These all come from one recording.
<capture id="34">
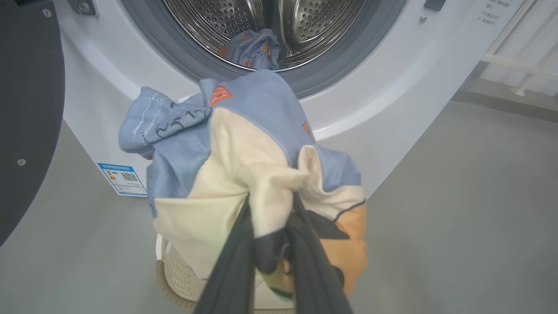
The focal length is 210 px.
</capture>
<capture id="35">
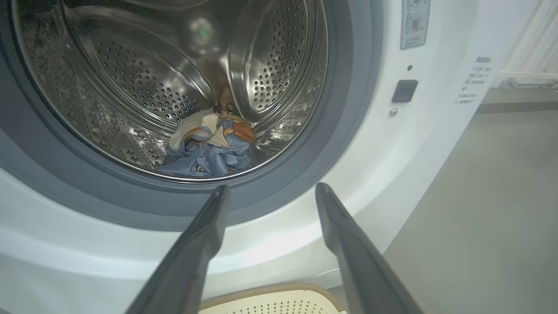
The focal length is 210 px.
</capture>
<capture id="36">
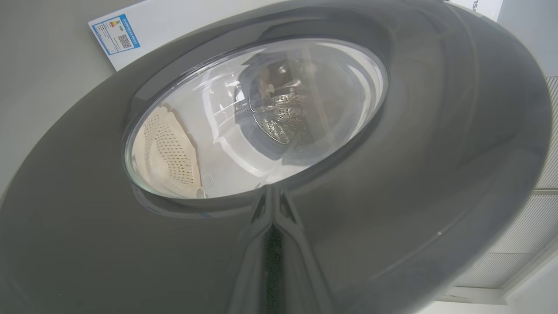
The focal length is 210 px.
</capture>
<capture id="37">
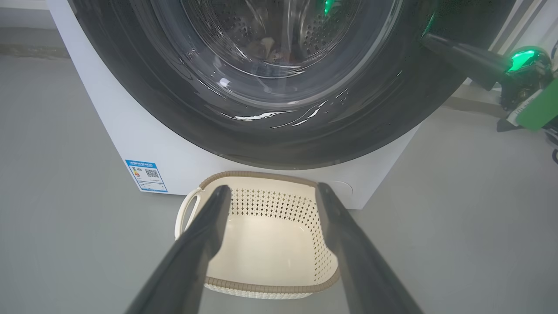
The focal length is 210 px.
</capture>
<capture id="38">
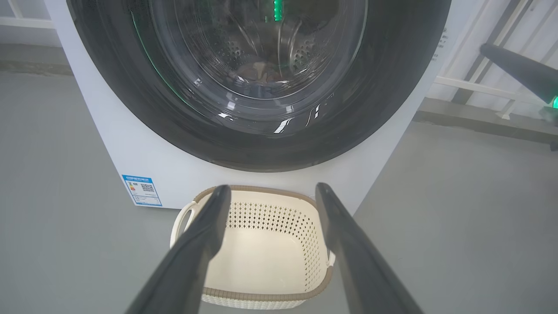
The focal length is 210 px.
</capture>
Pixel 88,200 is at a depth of 55cm.
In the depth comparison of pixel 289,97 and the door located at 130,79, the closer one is the door located at 130,79.
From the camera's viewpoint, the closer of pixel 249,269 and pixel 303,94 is pixel 303,94.
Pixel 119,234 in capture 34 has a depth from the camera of 44cm.
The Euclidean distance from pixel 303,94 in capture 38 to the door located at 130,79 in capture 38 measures 26cm.
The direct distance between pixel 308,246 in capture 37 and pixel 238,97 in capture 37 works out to 36cm.
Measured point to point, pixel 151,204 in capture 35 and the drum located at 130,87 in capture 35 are 28cm apart.
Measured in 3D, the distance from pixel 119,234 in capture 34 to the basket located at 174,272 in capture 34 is 21cm.
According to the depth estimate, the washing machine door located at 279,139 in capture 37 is 35cm from the camera.
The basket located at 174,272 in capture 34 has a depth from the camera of 33cm.
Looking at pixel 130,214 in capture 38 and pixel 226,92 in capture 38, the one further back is pixel 130,214 in capture 38.
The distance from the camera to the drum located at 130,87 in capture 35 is 40cm.
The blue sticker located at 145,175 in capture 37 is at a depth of 48cm.
